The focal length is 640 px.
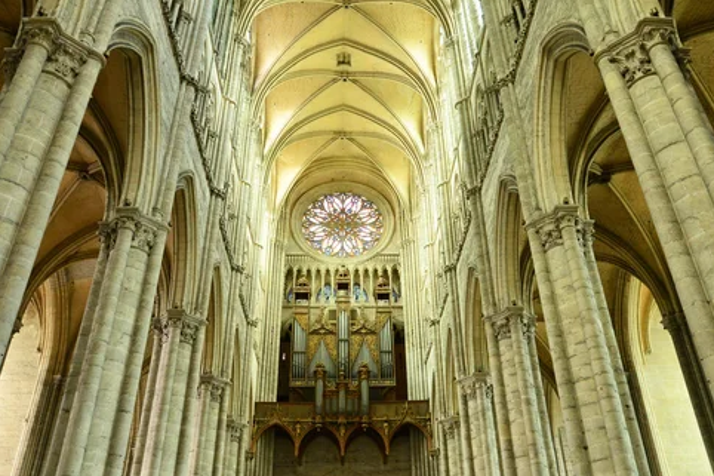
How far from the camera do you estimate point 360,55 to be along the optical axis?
25.9 metres

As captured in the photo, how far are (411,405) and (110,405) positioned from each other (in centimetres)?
1823

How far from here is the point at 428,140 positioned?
26141 mm

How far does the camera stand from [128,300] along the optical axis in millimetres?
9377

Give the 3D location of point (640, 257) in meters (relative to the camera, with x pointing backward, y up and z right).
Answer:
(-16.72, -0.50, 7.39)

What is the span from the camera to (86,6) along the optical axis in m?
7.83

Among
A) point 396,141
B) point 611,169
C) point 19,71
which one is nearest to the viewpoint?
point 19,71

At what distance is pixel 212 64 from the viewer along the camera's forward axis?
1588cm

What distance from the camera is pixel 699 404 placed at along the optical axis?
14724mm

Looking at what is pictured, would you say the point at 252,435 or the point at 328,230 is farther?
the point at 328,230

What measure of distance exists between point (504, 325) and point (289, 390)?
16415 millimetres

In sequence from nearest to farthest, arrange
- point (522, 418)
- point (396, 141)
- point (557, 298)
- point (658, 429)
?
point (557, 298), point (522, 418), point (658, 429), point (396, 141)

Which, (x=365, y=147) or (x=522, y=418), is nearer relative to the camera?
(x=522, y=418)

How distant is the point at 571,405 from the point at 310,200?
25.5 metres

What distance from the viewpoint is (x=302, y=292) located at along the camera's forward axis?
30.6 metres

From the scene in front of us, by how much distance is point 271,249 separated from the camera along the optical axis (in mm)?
29454

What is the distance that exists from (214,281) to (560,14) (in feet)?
35.4

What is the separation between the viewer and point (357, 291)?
30.5m

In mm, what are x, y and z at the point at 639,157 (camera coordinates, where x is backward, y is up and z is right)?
(-6990, 876, 3085)

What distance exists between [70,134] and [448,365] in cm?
1636

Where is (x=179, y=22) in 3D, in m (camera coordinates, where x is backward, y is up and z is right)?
(-12.62, 4.31, -3.55)

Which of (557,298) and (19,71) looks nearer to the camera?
(19,71)

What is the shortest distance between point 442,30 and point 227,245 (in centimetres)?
1043
